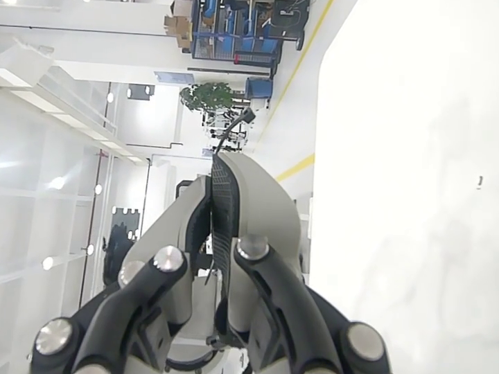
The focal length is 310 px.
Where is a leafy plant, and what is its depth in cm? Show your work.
Pixel: (208, 96)
Endpoints: (180, 97), (233, 97)
Size in pixels = 233 - 180 = 53 px
True size ≈ 102.0 cm
Depth = focal length · true size / size in pixels = 310 · 102.0 / 53 = 596.6 cm
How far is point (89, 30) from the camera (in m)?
5.190
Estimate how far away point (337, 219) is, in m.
0.565
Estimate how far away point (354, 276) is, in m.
0.476
